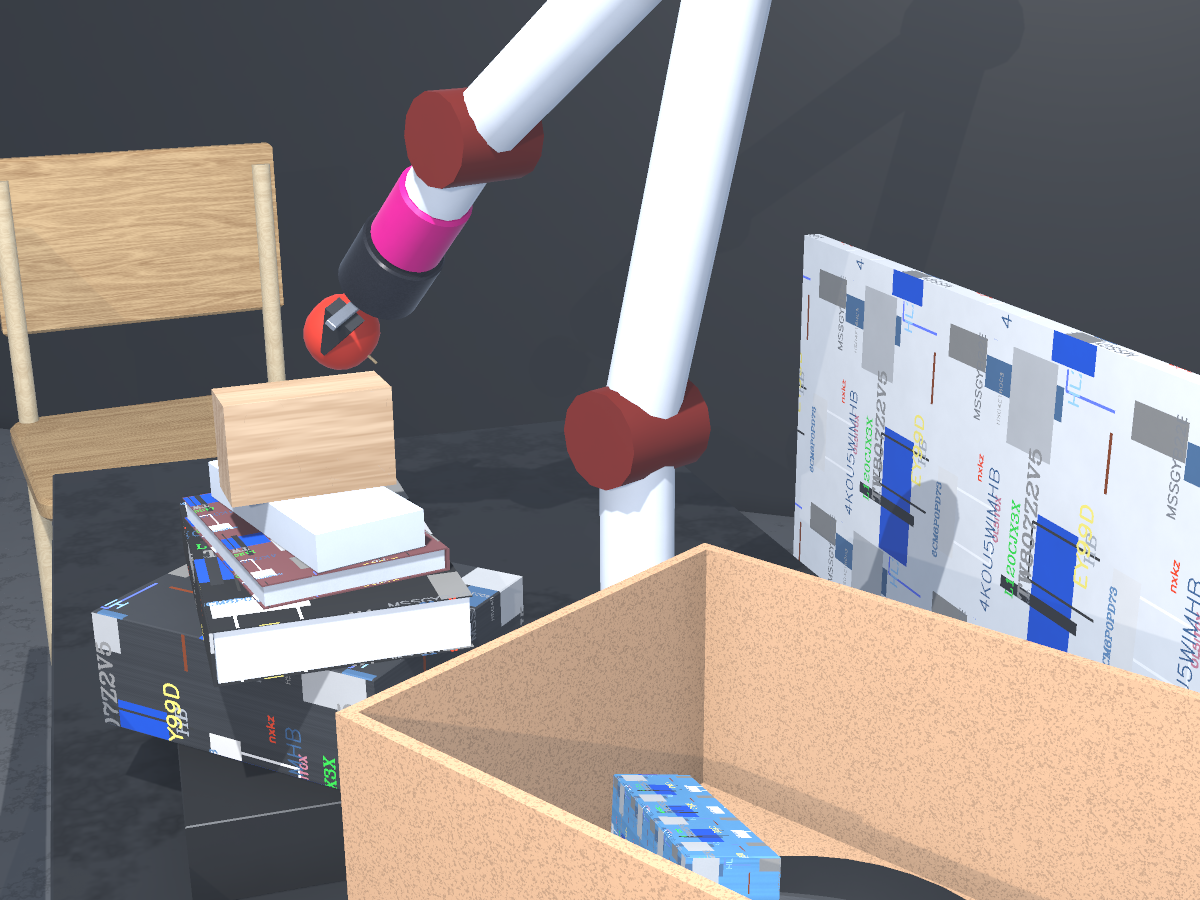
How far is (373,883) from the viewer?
0.78 meters

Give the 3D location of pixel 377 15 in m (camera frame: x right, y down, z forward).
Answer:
(-0.460, -0.898, 3.160)

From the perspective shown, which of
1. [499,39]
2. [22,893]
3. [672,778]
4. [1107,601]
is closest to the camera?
[672,778]

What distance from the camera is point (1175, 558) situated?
1.26 metres

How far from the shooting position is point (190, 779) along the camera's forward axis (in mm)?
926

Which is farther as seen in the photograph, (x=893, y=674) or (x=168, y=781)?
(x=168, y=781)

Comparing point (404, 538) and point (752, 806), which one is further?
point (752, 806)

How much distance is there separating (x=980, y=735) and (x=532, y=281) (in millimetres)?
2446

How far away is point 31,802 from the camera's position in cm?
214.2

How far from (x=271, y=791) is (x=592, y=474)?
32.7 cm

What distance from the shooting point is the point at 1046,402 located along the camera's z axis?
1410mm

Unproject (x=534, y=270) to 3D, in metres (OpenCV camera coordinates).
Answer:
(-0.138, -0.378, 3.215)

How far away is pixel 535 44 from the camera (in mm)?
1060

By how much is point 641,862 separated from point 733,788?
0.37 meters

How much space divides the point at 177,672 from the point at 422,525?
0.18 metres

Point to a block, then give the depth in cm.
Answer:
(304,437), 93.6 cm

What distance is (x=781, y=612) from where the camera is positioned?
0.94 meters

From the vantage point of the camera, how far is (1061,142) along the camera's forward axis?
9.168 ft
